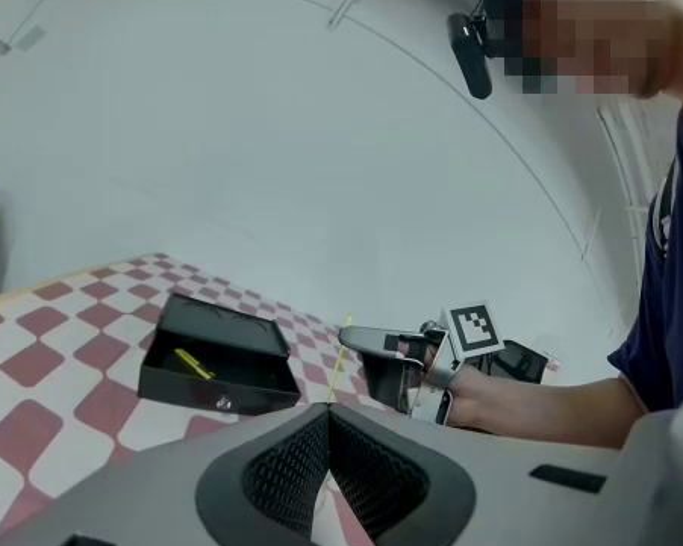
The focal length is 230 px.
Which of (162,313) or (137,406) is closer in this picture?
(137,406)

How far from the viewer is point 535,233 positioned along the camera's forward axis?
51.87 inches

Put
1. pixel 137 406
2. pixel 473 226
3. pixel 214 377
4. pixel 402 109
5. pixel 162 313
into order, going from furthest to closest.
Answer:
pixel 473 226 > pixel 402 109 > pixel 214 377 > pixel 162 313 > pixel 137 406

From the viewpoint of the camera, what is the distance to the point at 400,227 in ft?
3.427

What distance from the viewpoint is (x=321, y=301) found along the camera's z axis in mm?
1008

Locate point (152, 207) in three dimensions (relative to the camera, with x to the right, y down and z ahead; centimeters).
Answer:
(-76.6, -28.0, 74.9)

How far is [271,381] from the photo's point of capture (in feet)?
1.339

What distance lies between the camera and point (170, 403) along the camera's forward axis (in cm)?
24.1

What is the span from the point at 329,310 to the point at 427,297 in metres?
0.524

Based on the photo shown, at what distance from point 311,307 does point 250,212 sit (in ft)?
1.580

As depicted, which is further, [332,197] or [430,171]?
[430,171]

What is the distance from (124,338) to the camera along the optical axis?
29.5 centimetres

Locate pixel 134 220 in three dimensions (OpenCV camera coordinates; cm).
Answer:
(-85.5, -23.6, 73.3)

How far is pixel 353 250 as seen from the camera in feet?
3.299

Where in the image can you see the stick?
[343, 351]

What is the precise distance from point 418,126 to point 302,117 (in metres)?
0.549

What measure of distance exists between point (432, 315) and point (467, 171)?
2.588ft

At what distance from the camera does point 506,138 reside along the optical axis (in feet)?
3.712
